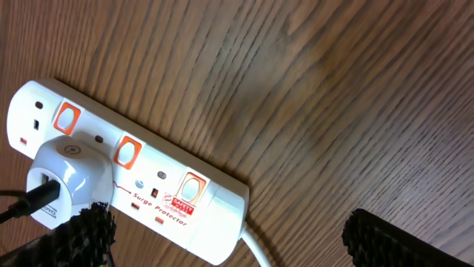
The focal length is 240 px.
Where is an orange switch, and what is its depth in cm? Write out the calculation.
Location: (69, 112)
Endpoints: (60, 130), (73, 106)
Size in the image = √((73 − 60)² + (130 − 106)²) = 27 px
Real size ≈ 2.1 cm
Depth = focal length × real size / size in the image = 240 × 2.1 / 27 = 18.7 cm
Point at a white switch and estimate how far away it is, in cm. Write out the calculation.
Location: (189, 191)
Endpoints: (183, 199), (196, 180)
Size in the image = √((196 − 183)² + (199 − 180)²) = 23 px
Real size ≈ 1.7 cm
Depth = focal length × real size / size in the image = 240 × 1.7 / 23 = 17.7 cm
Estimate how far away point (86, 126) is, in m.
0.18
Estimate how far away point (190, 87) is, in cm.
17.4
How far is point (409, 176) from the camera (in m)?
0.16
